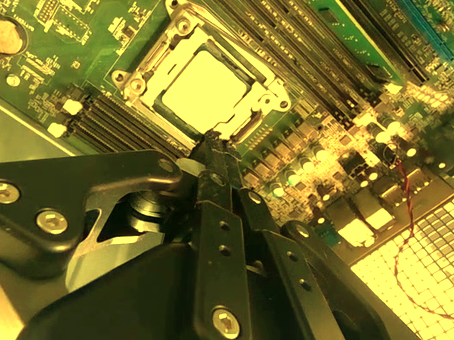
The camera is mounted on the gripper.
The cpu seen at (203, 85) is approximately 4.2cm in width.
